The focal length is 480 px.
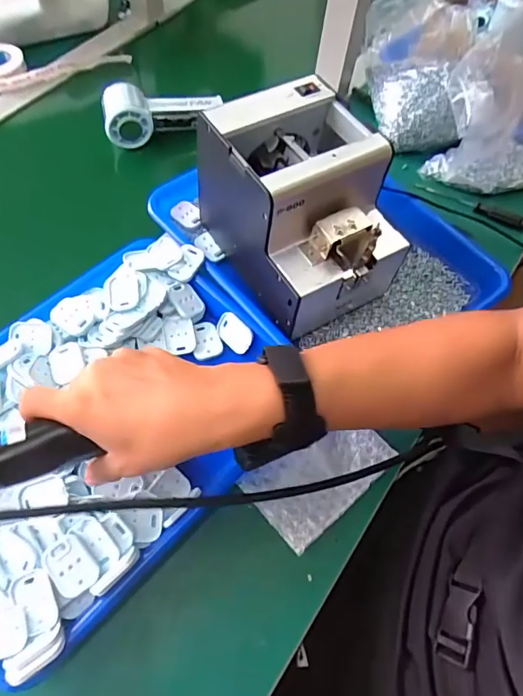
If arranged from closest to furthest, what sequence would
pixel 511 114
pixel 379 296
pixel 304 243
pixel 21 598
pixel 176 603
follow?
pixel 21 598 → pixel 176 603 → pixel 304 243 → pixel 379 296 → pixel 511 114

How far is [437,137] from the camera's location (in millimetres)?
610

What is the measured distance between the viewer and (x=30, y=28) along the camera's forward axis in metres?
0.641

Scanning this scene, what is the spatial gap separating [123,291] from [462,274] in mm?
362

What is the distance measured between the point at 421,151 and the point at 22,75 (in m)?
0.541

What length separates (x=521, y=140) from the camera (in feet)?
2.005

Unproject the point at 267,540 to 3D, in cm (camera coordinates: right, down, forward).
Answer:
(0.4, 15.9, 39.9)

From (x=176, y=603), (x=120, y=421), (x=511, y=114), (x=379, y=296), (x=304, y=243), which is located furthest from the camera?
(x=511, y=114)

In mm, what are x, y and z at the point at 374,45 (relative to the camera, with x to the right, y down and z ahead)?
(149, -402, 634)

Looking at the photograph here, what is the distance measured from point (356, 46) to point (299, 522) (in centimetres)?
61.3

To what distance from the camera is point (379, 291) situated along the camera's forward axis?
502mm

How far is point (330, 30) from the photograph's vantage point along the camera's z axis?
32.74 inches

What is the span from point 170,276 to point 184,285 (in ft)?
0.056

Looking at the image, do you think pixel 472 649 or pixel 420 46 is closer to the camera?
pixel 472 649

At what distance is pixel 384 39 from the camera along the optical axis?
24.95 inches

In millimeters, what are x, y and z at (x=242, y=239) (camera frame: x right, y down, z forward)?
(-20, -110, 480)

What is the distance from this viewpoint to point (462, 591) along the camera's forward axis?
0.371 meters

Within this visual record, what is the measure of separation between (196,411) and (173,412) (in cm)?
1.4

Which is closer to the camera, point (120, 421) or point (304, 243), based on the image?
point (120, 421)

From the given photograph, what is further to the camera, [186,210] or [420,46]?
[420,46]

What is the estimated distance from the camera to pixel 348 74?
0.699 metres

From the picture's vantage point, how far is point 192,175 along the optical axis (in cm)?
52.7

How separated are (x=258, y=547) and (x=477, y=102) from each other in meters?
0.486
